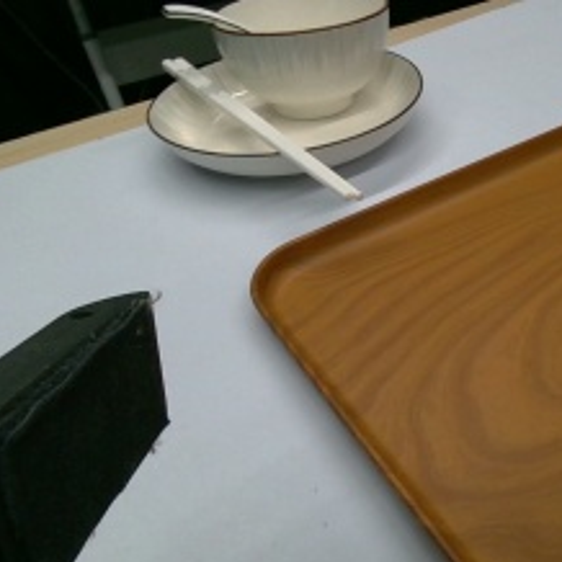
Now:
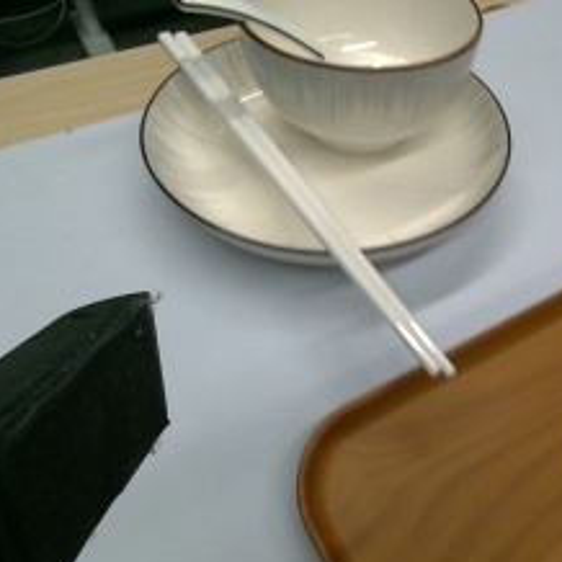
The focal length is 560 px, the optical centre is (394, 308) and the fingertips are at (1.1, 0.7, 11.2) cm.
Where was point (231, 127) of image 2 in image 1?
[212, 101]
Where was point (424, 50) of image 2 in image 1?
[341, 20]
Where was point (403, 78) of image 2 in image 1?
[324, 36]
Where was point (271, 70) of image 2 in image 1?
[235, 53]
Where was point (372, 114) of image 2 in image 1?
[308, 68]
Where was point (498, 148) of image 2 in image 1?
[413, 87]
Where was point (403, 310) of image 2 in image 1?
[338, 177]
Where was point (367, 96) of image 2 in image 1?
[301, 54]
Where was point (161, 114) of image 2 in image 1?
[164, 107]
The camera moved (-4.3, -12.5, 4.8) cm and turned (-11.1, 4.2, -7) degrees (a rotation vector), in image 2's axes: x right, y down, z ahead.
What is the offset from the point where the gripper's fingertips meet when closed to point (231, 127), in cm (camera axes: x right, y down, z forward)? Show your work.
In image 1: (212, 101)
Lens distortion: small
With the camera's turn undone = (212, 101) rotated by (11.1, -4.2, 7) degrees = (181, -69)
Parallax in y = -69 − 127 = -196 px
Pixels from centre = -69 − 308 = -377 px
Depth = (focal length × move down − pixels from centre × move ahead) / parallax = (560 × (-12.5) − (-377) × 4.8) / (-196) = (-7000 − (-1809.6)) / (-196) = -5190.4 / (-196) = 26.5 cm
Right of the camera = (x − centre x) × depth / focal length = (231 − 394) × 26.5 / 560 = -7.7 cm
Down from the camera = (y − centre y) × depth / focal length = (127 − 308) × 26.5 / 560 = -8.6 cm
Offset = (right, down, depth) − fingertips = (-7.7, -8.6, 26.5) − (1.1, 0.7, 11.2) = (-8.8, -9.3, 15.3) cm
Between the fingers? no
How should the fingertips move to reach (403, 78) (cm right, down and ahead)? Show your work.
In image 1: (324, 36)
Lens distortion: small
With the camera's turn undone = (324, 36) rotated by (11.1, -4.2, 7) degrees = (316, -128)
Parallax in y = -128 − 78 = -206 px
Pixels from centre = -128 − 308 = -436 px
Depth = (focal length × move down − pixels from centre × move ahead) / parallax = (560 × (-12.5) − (-436) × 4.8) / (-206) = (-7000 − (-2092.8)) / (-206) = -4907.2 / (-206) = 23.8 cm
Right of the camera = (x − centre x) × depth / focal length = (403 − 394) × 23.8 / 560 = 0.4 cm
Down from the camera = (y − centre y) × depth / focal length = (78 − 308) × 23.8 / 560 = -9.8 cm
Offset = (right, down, depth) − fingertips = (0.4, -9.8, 23.8) − (1.1, 0.7, 11.2) = (-0.7, -10.5, 12.6) cm
Between the fingers? no
